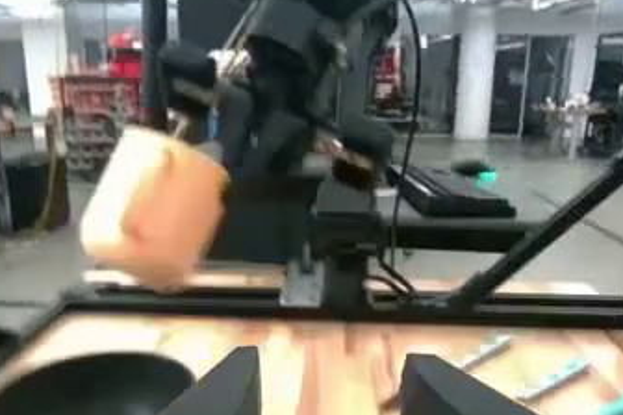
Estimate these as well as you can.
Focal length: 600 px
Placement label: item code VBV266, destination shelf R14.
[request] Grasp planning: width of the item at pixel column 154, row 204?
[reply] 8.6 cm, roughly.
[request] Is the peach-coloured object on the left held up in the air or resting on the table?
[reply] Held up in the air
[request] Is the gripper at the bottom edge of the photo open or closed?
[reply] Open
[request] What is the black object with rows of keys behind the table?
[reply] A keyboard
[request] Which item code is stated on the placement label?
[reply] The item code stated on the label is VBV266.
